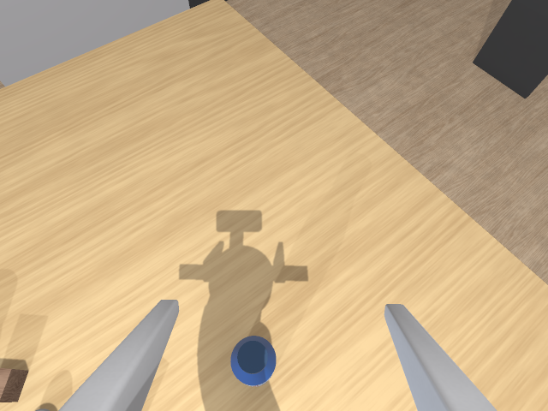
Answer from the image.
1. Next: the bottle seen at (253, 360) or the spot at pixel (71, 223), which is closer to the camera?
Closer: the bottle seen at (253, 360)
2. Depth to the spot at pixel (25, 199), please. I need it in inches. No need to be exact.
I'd say 22 inches.
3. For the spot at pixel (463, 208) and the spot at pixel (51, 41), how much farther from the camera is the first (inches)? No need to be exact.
It's 11 inches farther away.
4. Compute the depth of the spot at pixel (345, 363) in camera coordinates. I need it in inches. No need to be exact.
The camera is 18 inches from the spot at pixel (345, 363).
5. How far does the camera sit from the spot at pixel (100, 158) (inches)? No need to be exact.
About 23 inches.
